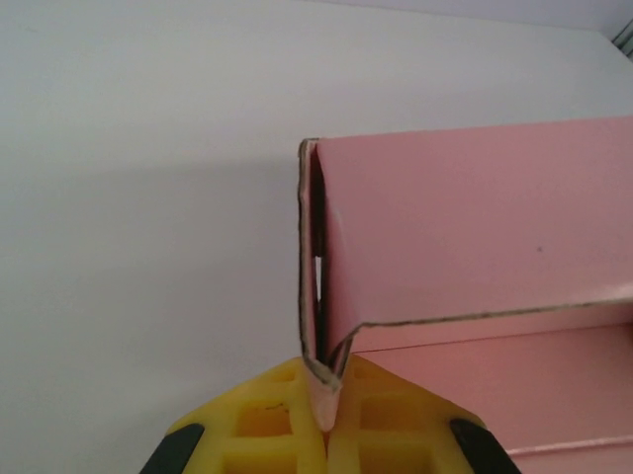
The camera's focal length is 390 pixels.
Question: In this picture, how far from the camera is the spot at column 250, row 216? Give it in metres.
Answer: 0.262 m from the camera.

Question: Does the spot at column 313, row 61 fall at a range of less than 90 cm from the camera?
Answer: Yes.

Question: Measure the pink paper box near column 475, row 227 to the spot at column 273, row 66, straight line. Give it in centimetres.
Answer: About 33.2 cm, straight-line.

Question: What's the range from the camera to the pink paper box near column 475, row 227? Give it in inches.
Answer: Estimated at 2.9 in.

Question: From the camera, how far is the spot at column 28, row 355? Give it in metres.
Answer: The depth is 0.185 m.

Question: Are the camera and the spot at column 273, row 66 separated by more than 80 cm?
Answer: No.

